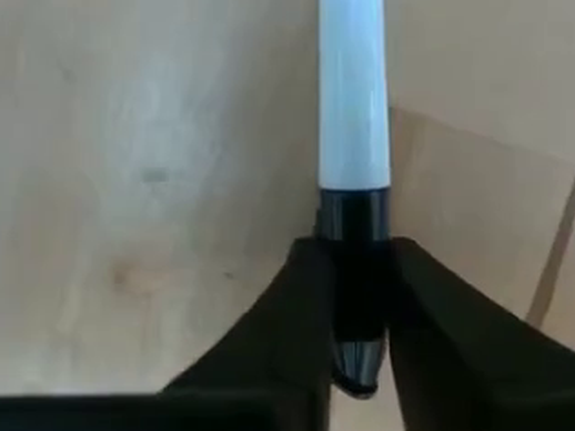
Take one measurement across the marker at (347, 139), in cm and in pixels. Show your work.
Physical size: about 1.2 cm
Endpoints: (321, 139), (389, 140)
Apparent size = sqrt((389 - 321)^2 + (140 - 139)^2) = 68 px
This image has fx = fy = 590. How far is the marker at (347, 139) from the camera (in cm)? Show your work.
Distance from the camera = focal length * physical size / apparent size = 590 * 1.2 / 68 = 10.4 cm
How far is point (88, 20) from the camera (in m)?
0.104
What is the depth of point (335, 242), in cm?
10.2
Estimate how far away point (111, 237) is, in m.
0.108
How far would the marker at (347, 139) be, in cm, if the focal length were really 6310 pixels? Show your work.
Distance from the camera = focal length * physical size / apparent size = 6310 * 1.2 / 68 = 111.4 cm
